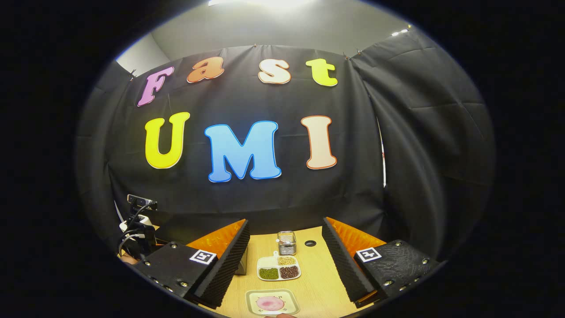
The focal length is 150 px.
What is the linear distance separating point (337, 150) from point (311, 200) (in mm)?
313

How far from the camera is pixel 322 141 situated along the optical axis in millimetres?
651

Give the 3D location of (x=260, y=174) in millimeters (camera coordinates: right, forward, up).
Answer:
(-101, 613, -63)

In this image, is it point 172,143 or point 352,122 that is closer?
point 172,143

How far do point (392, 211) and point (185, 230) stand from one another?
120.8 centimetres

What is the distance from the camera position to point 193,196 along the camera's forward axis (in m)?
0.58

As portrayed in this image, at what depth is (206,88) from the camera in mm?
531

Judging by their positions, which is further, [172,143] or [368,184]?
[368,184]

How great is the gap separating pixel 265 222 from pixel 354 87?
99.9cm

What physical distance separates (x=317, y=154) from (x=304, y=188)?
19.7cm

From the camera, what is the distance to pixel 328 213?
0.70 m

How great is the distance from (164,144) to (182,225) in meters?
0.50

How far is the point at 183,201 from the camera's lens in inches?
22.47

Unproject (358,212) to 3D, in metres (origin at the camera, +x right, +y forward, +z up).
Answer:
(0.438, 0.689, -0.335)

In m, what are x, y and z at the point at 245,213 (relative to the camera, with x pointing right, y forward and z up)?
(-0.186, 0.631, -0.289)

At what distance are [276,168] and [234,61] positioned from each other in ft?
2.30

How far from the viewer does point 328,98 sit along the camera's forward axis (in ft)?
2.12

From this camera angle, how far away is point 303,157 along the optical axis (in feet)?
2.12

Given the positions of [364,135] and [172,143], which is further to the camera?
[364,135]

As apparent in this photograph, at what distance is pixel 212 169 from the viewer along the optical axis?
58.3 cm

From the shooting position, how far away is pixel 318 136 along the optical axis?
2.119ft
